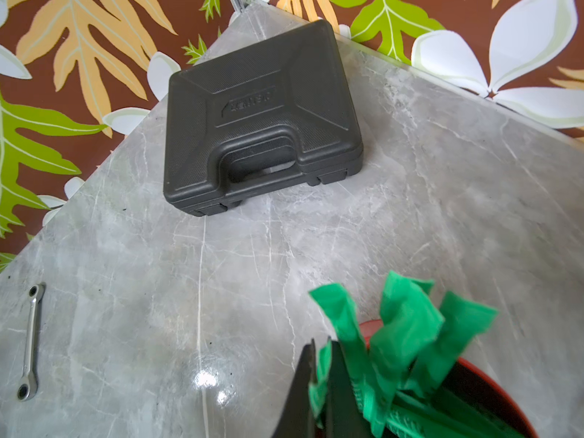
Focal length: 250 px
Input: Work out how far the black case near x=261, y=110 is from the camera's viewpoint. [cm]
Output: 28.1 centimetres
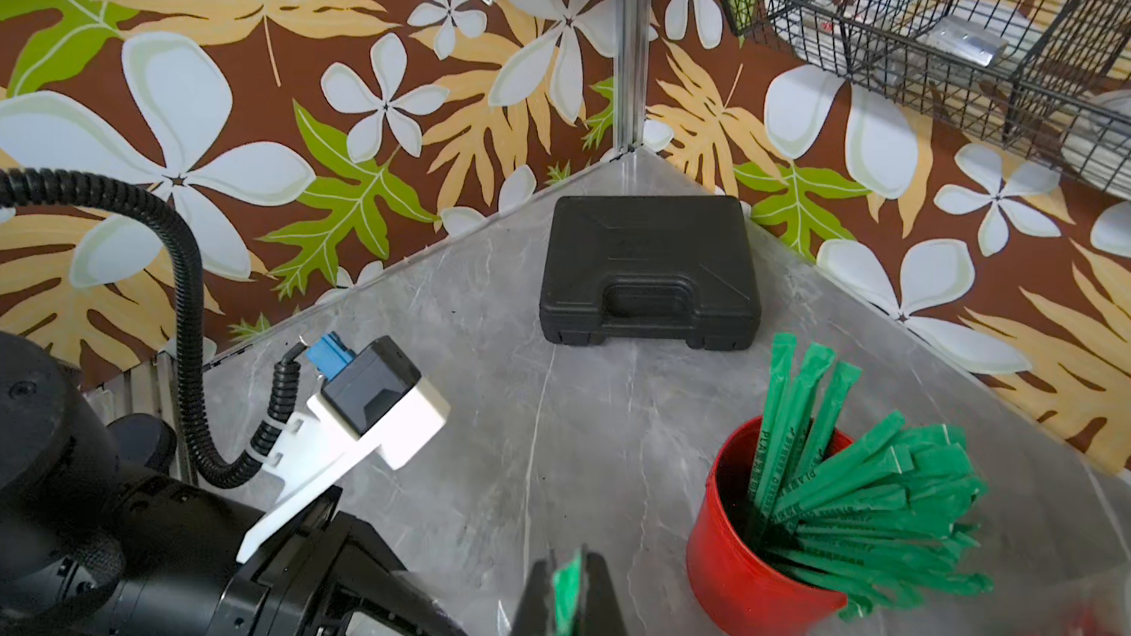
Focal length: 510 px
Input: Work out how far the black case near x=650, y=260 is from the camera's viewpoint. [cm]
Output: 56.4 centimetres
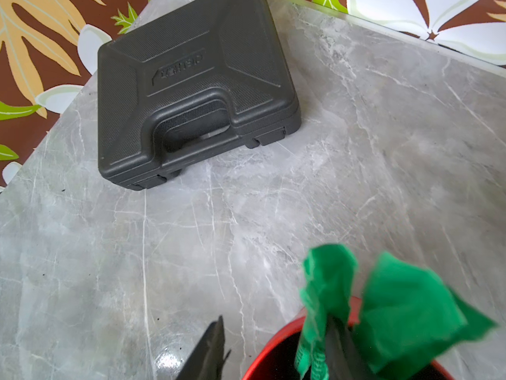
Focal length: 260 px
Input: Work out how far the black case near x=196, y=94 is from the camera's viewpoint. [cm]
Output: 28.2 centimetres
